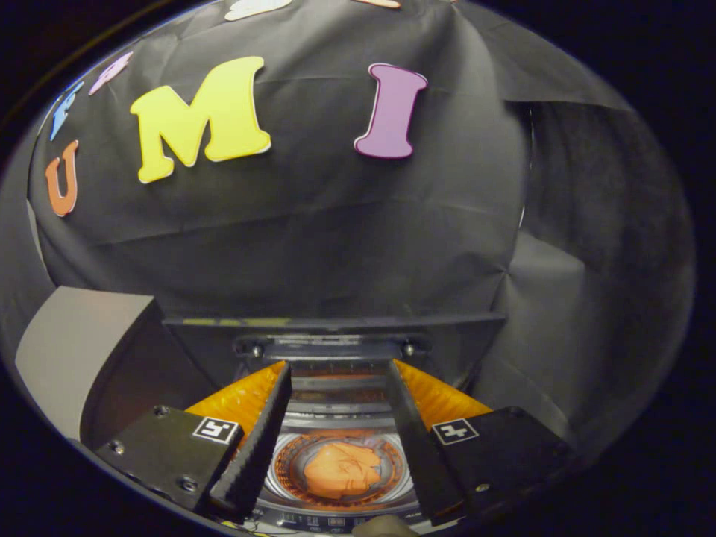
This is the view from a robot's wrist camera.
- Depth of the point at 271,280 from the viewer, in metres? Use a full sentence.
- The estimated depth of the point at 271,280 from the camera is 0.545 metres.
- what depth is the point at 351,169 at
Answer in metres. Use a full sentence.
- In camera coordinates, the point at 351,169 has a depth of 0.431 metres.
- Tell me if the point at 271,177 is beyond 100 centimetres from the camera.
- no
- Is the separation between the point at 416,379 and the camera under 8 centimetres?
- no
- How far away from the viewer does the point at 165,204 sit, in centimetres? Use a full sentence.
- From the viewpoint of this photo, the point at 165,204 is 40.5 centimetres away.
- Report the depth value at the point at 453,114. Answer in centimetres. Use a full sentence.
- Looking through the camera, the point at 453,114 is about 36.5 centimetres away.
